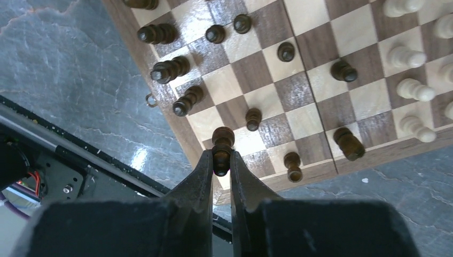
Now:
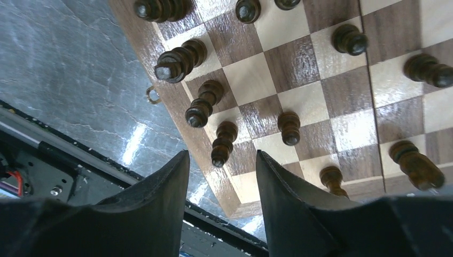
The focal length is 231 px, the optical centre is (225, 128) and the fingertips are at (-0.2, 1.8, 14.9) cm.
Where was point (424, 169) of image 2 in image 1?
[352, 145]
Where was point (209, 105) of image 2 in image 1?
[190, 101]
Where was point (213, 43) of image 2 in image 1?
[194, 59]
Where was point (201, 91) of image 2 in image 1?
[186, 93]
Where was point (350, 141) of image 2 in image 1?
[302, 130]
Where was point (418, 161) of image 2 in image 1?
[348, 140]
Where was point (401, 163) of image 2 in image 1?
[339, 143]
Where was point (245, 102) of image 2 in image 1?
[220, 102]
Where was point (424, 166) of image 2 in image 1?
[352, 142]
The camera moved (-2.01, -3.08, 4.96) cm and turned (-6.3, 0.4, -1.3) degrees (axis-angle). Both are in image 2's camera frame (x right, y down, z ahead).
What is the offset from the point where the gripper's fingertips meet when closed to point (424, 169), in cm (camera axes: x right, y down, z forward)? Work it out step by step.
Same point in image 1: (352, 145)
Lens distortion: small
Corrected for the turn = (352, 145) rotated by (6.3, -0.4, 1.3) degrees = (349, 122)
Shift in x = 349 - 424 = -75 px
Pixels from centre = 349 - 225 = 124 px
Depth = (focal length × move right - pixels from centre × move ahead) / shift = (231 × (-2.01) - 124 × 4.96) / (-75) = (-464.31 - 615.04) / (-75) = -1079.35 / (-75) = 14.4 cm
Right of the camera ≈ 12.6 cm
Down from the camera ≈ 2.6 cm
Offset = (right, down, depth) - fingertips = (12.6, 2.6, 14.4) - (-0.2, 1.8, 14.9) = (12.8, 0.8, -0.5) cm
Between the fingers? no
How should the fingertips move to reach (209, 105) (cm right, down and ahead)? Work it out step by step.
Same point in image 1: (190, 101)
Lens distortion: small
Corrected for the turn = (190, 101) rotated by (6.3, -0.4, 1.3) degrees = (189, 74)
Shift in y = 74 - 105 = -31 px
Pixels from centre = 74 - 128 = -54 px
Depth = (focal length × move down - pixels from centre × move ahead) / shift = (231 × (-3.08) - (-54) × 4.96) / (-31) = (-711.48 - (-267.84)) / (-31) = -443.64 / (-31) = 14.3 cm
Right of the camera = (x - centre x) × depth / focal length = (209 - 225) × 14.3 / 231 = -1.0 cm
Down from the camera = (y - centre y) × depth / focal length = (105 - 128) × 14.3 / 231 = -1.4 cm
Offset = (right, down, depth) - fingertips = (-1.0, -1.4, 14.3) - (-0.2, 1.8, 14.9) = (-0.8, -3.2, -0.6) cm
Between the fingers? no
